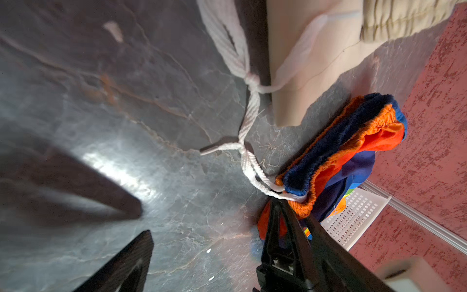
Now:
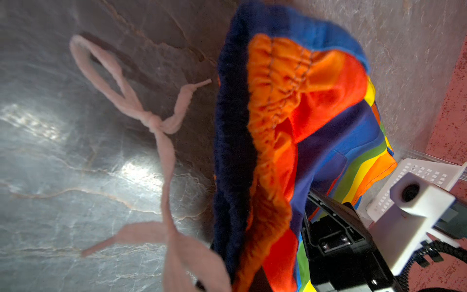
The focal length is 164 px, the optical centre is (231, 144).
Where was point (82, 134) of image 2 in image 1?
[99, 231]
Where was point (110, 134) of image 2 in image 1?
[126, 225]
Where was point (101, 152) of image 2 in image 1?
[113, 241]
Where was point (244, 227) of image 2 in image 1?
moved
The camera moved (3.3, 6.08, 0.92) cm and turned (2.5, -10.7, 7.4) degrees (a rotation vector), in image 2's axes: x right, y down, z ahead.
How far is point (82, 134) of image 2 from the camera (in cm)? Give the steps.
In image 1: (99, 231)
Lens distortion: small, but non-square pixels can throw off triangulation
Depth ~ 8.8 cm
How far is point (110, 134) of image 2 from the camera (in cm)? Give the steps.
In image 1: (126, 225)
Lens distortion: small, but non-square pixels can throw off triangulation
Depth ~ 9.5 cm
